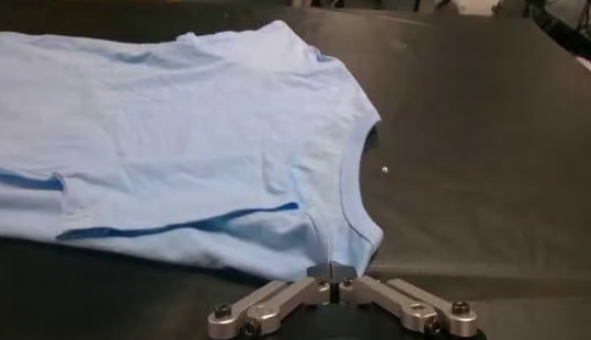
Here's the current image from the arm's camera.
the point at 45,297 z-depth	23.4 cm.
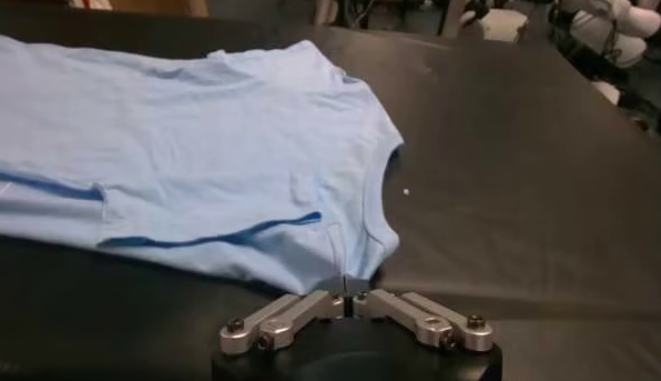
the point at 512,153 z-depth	40.5 cm.
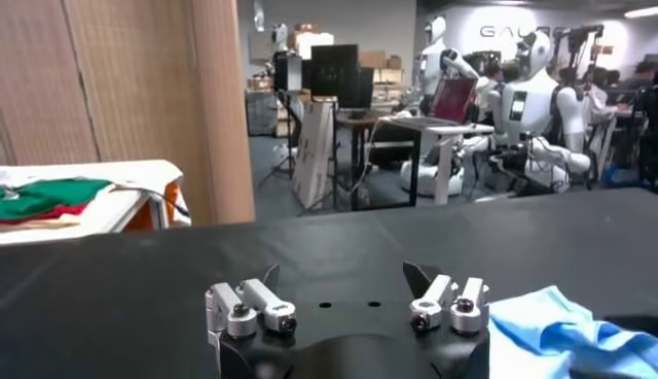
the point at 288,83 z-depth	293.9 cm.
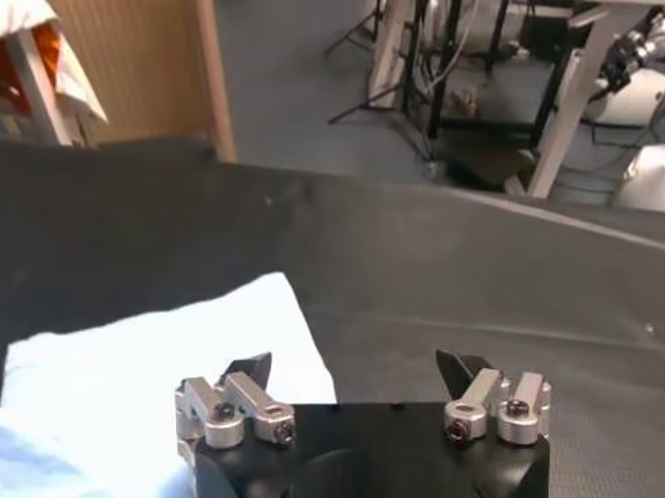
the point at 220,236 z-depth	33.5 cm.
